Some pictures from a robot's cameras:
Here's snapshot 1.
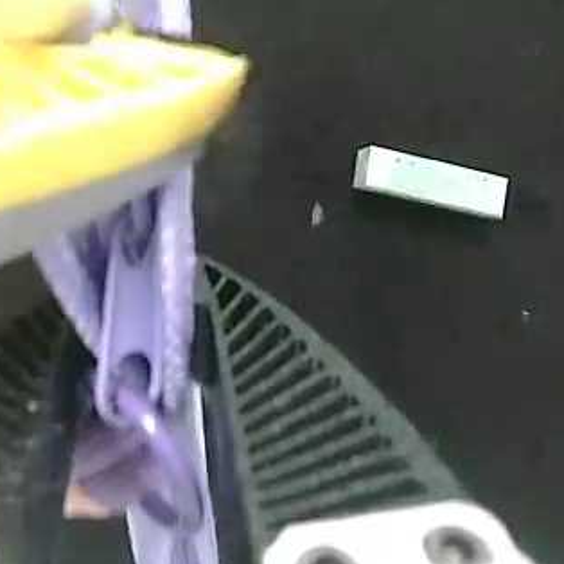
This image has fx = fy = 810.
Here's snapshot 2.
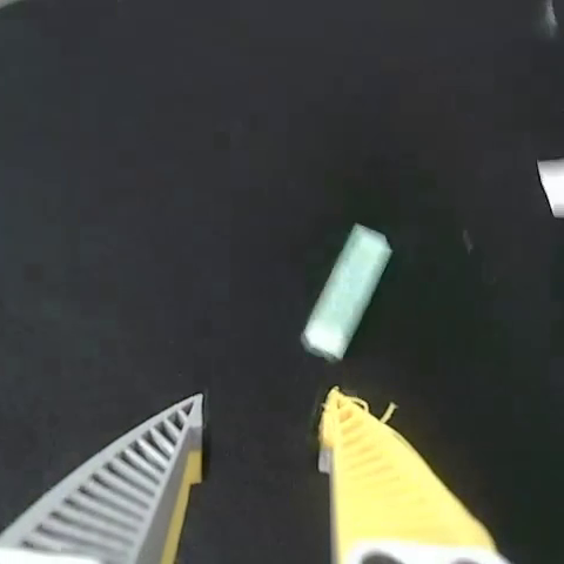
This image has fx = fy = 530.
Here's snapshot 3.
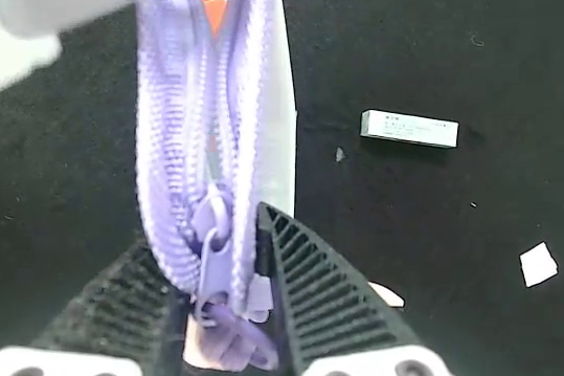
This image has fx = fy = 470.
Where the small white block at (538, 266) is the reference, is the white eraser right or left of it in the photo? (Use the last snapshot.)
Left
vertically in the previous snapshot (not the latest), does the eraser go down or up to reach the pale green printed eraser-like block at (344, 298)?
Down
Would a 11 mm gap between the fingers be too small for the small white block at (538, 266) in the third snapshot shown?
Yes
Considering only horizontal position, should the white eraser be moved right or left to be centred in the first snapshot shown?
Left
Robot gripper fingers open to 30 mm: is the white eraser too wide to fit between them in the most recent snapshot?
No
